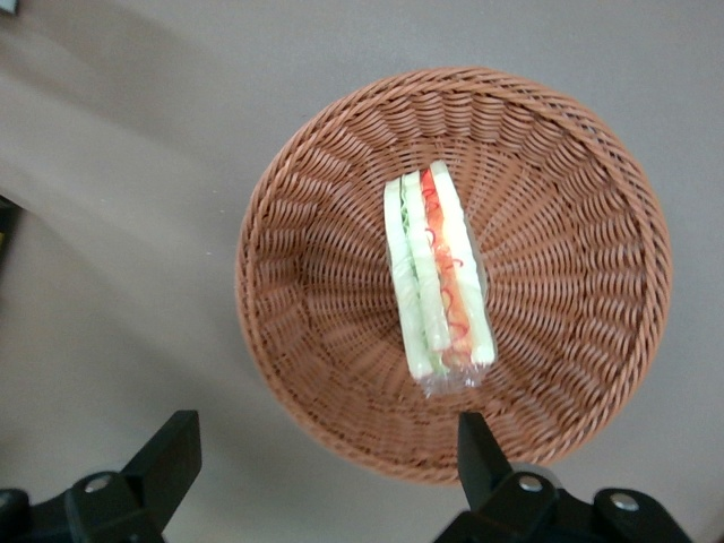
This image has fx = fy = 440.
From the lens, the basket at 306,339 is about three hundred fifty-eight millimetres away.
The camera sees the sandwich at 439,277 at a depth of two hundred fifty-three millimetres.
Compared with the point at 89,487, the point at 389,491 is farther from the lens by two hundred ninety-six millimetres.
From where the picture was taken, the point at 149,483 is about one hundred fourteen millimetres away.
The real-world distance between the point at 94,105 and the point at 336,481 is approximately three hundred eighty-nine millimetres.
The z-distance from the camera to the point at 39,214 is three hundred eighty-nine millimetres.
